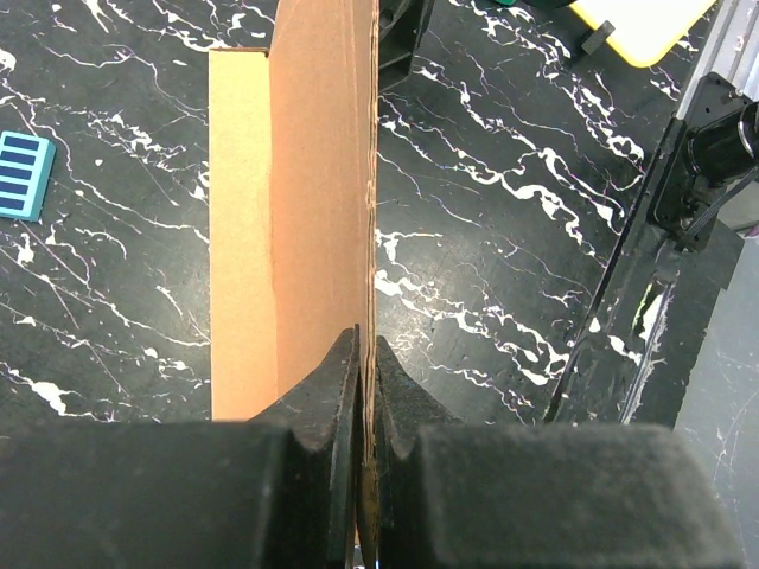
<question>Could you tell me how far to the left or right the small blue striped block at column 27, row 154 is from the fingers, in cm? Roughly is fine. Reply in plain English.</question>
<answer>The horizontal offset in the image from the tool tip to the small blue striped block at column 27, row 154 is 24 cm left.</answer>
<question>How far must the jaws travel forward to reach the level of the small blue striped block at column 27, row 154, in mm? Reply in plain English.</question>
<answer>Projected onto the approach axis, the distance from the fingertips to the small blue striped block at column 27, row 154 comes to 192 mm.</answer>
